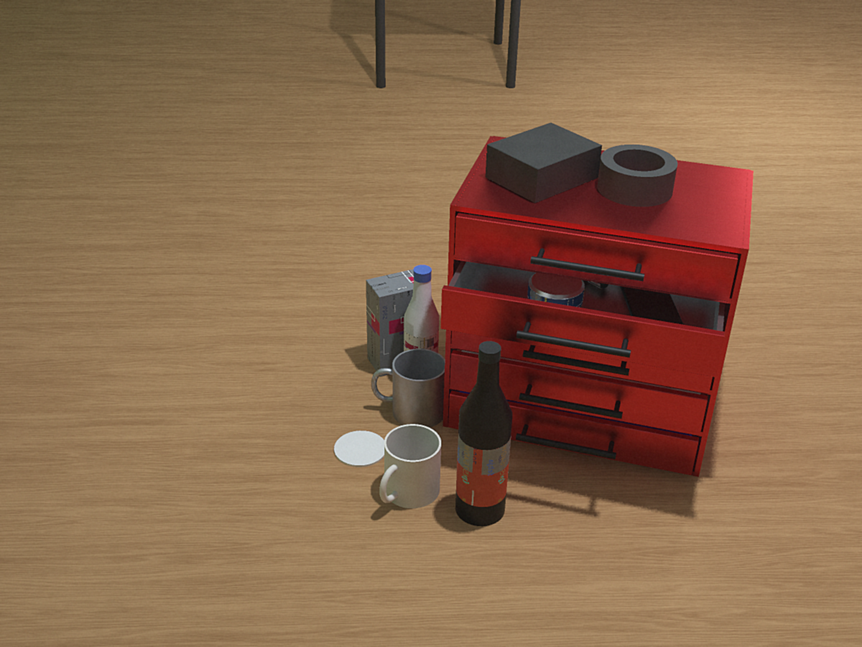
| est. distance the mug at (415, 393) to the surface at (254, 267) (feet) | 2 |
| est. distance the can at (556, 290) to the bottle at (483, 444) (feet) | 1 |
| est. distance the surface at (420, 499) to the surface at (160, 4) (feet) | 9 |
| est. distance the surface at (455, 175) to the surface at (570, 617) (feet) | 4 |
